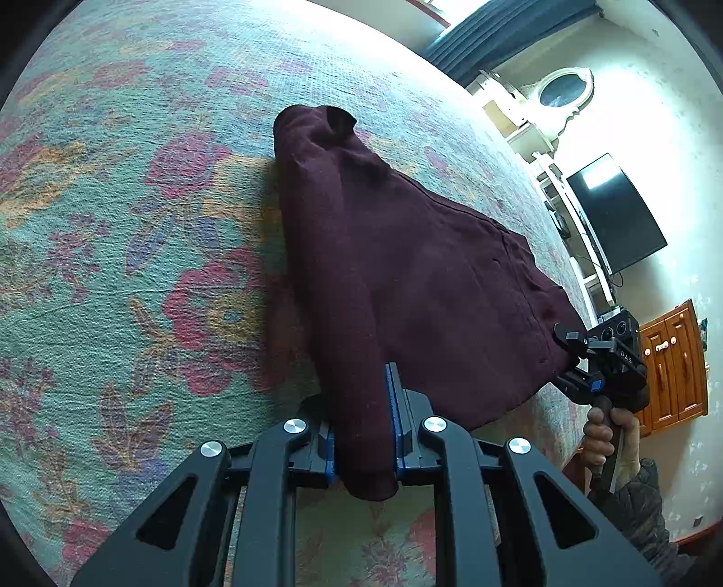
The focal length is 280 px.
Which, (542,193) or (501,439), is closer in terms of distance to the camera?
(501,439)

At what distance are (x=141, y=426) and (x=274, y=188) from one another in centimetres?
13.7

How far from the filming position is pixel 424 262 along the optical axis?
7.12 inches

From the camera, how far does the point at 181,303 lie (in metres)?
0.095

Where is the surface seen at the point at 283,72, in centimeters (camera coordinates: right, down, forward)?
(-8.9, -25.2, 21.5)

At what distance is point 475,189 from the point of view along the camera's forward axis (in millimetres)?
380

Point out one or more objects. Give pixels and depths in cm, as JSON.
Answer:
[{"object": "floral bedspread", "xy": [136, 271], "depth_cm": 8.5}]

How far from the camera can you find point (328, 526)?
0.091 m

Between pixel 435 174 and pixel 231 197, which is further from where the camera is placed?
pixel 435 174

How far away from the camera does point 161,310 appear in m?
0.089

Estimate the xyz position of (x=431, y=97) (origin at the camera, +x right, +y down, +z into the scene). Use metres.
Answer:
(0.166, -0.506, 0.532)

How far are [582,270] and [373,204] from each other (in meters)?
1.767

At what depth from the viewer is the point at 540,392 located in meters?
0.256

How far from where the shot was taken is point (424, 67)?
30.97 inches

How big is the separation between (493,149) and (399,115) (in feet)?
1.533

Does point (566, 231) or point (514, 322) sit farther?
point (566, 231)

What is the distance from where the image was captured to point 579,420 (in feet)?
1.074
